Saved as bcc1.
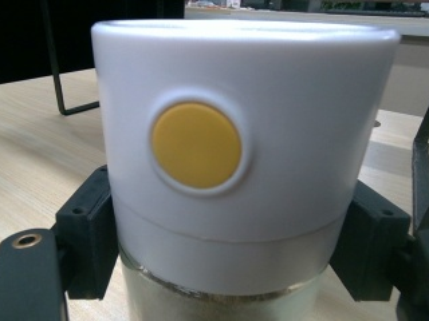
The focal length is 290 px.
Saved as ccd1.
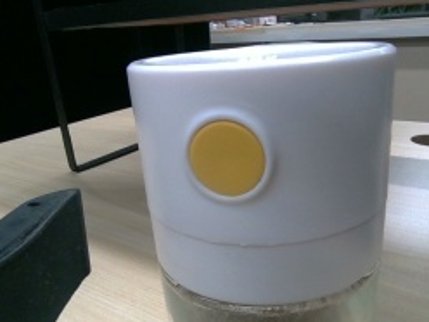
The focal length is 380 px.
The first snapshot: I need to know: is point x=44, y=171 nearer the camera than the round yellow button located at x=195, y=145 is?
No
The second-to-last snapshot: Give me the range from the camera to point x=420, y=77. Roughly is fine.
Roughly 146 cm from the viewpoint.
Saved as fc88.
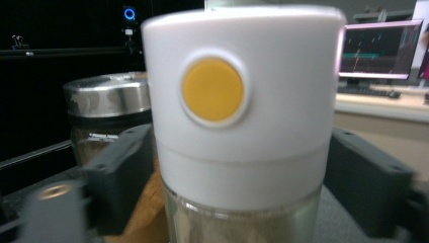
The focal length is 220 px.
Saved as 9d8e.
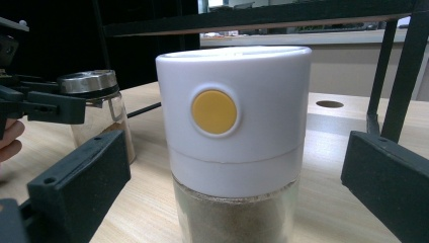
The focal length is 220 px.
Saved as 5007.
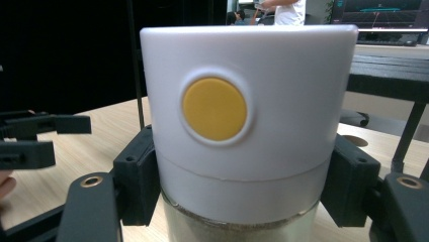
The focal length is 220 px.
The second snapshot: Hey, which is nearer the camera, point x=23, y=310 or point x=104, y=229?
It's point x=23, y=310.
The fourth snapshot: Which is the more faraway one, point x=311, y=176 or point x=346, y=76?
Point x=346, y=76.
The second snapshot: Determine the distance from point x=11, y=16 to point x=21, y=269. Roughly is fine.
It comes to 135 cm.
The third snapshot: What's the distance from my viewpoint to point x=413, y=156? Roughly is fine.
Point x=413, y=156 sits about 127 cm away.
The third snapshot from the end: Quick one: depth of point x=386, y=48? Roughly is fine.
Somewhere near 144 cm.
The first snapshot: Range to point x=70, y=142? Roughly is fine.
About 38 cm.
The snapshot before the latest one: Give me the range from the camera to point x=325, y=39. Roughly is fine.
Roughly 151 cm from the viewpoint.
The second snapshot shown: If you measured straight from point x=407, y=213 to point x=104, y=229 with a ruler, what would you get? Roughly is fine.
Close to 27 cm.
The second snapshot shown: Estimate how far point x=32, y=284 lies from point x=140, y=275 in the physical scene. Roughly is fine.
Around 21 cm.
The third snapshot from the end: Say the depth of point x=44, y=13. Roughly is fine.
It's roughly 92 cm from the lens.
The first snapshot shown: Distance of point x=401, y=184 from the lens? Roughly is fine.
About 34 cm.
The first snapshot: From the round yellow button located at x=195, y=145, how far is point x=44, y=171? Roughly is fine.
Estimated: 31 cm.
